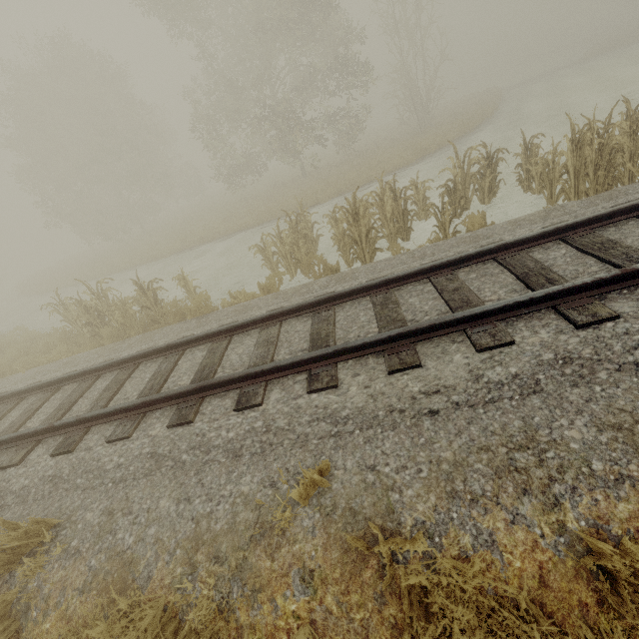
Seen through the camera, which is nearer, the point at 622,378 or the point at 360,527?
the point at 360,527

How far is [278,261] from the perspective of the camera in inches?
364

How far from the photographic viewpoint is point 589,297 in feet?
11.6

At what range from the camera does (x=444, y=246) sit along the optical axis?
6359 mm

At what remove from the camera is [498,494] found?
2.48 meters

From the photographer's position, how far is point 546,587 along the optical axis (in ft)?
7.10

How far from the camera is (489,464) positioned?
2643mm

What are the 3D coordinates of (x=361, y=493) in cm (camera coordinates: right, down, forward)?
(37, 153, 281)

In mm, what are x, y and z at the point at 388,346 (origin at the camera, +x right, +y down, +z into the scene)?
(865, 342, 3984)

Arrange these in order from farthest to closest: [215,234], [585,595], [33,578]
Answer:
1. [215,234]
2. [33,578]
3. [585,595]

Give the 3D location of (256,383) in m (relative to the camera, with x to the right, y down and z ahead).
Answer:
(-0.85, 0.87, 4.31)

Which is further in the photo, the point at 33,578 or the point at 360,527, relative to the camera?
the point at 33,578

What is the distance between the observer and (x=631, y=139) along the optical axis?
6566 millimetres

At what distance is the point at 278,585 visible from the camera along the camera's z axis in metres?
2.61

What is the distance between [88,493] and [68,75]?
32.4 m

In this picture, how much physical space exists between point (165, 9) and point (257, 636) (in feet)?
93.0

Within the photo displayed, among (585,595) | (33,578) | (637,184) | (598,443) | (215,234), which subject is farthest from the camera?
(215,234)

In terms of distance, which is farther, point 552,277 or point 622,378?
point 552,277

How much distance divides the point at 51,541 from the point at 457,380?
4.78 m

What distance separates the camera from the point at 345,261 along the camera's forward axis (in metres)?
8.54

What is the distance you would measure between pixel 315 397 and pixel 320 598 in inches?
70.5

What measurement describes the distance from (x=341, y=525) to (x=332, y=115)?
2503cm
